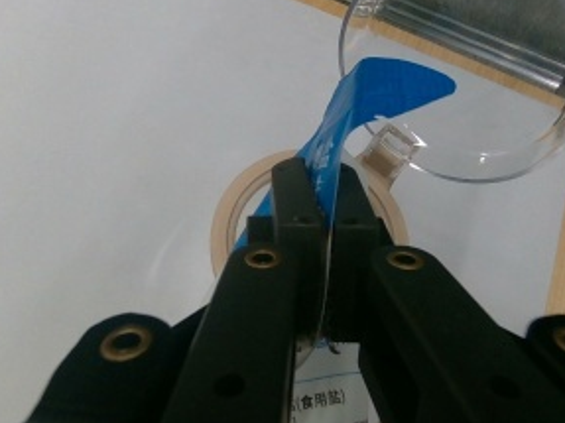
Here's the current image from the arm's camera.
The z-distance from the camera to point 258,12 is 31.5 centimetres.
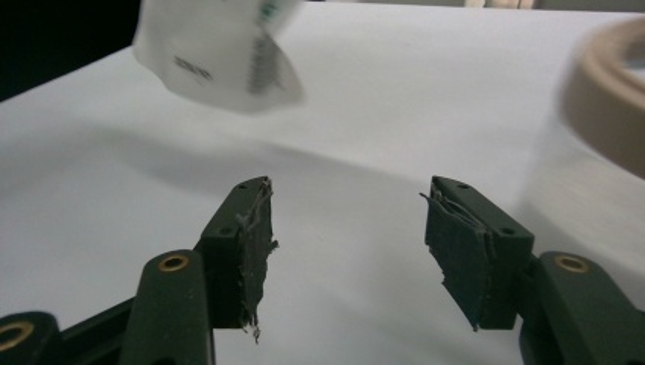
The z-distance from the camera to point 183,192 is 20.9 centimetres.
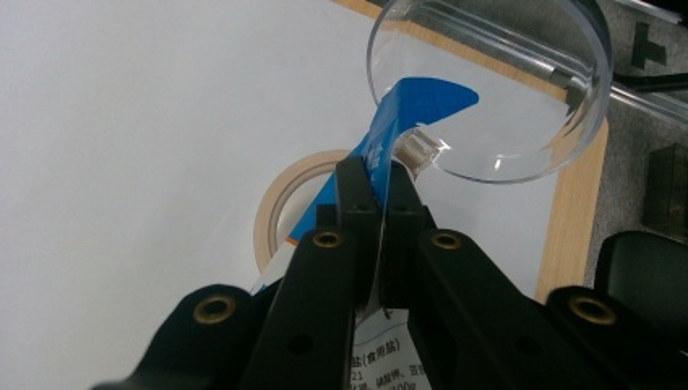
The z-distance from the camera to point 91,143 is 23.8 centimetres.
